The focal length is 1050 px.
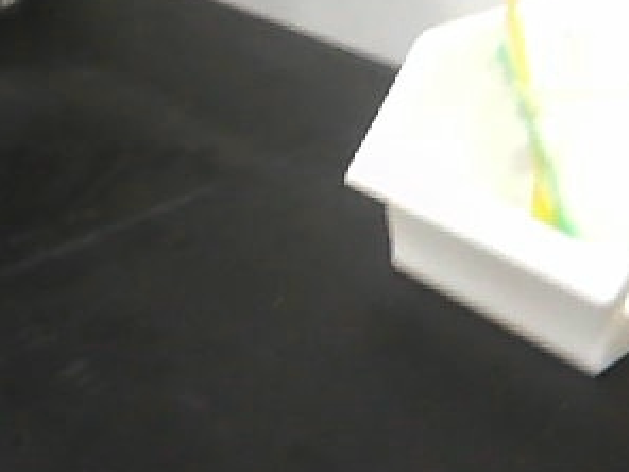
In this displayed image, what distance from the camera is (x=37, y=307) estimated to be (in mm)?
542

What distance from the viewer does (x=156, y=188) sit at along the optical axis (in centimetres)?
65.9

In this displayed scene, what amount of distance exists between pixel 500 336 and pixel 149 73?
16.24 inches

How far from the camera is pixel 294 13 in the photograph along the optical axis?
0.903m

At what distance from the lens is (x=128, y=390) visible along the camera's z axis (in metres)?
0.481

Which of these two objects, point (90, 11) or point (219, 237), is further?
point (90, 11)

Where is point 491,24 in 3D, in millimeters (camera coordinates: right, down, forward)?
(91, -108, 544)

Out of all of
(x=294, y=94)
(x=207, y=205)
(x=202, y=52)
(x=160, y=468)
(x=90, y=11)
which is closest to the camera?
(x=160, y=468)

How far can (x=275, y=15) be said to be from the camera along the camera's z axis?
92.3 centimetres

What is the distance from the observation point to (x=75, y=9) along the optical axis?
956mm

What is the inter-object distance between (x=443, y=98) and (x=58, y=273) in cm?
22.4

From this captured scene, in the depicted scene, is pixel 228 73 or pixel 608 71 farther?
pixel 228 73

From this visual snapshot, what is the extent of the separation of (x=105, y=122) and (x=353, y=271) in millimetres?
257

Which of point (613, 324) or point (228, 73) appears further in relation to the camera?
point (228, 73)

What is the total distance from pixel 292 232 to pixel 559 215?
154 mm

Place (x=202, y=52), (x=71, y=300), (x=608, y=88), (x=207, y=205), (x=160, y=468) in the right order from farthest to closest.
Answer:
(x=202, y=52), (x=207, y=205), (x=608, y=88), (x=71, y=300), (x=160, y=468)

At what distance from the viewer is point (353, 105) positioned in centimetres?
77.7

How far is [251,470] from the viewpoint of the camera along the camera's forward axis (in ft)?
1.425

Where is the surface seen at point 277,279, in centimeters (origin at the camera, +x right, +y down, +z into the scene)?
(-2.0, 2.4, 56.6)

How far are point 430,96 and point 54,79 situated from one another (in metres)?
0.382

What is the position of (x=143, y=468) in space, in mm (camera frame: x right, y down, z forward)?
(-71, 97, 435)

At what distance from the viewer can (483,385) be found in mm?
485

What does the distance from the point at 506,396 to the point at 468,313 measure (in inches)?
2.69
